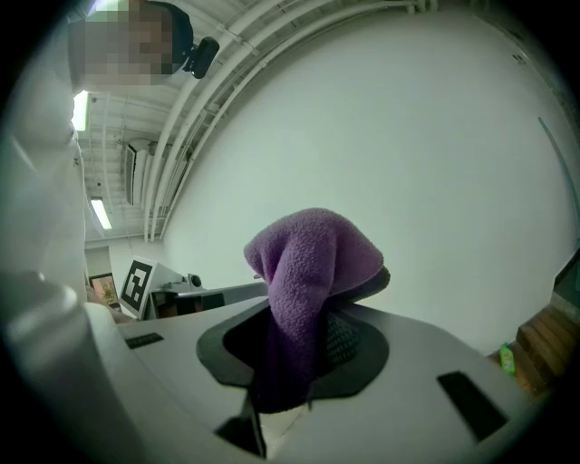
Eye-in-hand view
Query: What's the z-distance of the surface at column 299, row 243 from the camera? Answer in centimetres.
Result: Around 8.1 centimetres.
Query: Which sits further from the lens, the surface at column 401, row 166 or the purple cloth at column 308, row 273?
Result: The surface at column 401, row 166.
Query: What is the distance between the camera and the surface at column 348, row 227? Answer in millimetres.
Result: Around 87 millimetres.
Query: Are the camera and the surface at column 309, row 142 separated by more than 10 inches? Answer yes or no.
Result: Yes.
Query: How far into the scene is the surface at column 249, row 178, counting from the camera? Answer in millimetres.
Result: Around 870 millimetres.
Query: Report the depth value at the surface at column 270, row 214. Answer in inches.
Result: Around 31.6 inches.
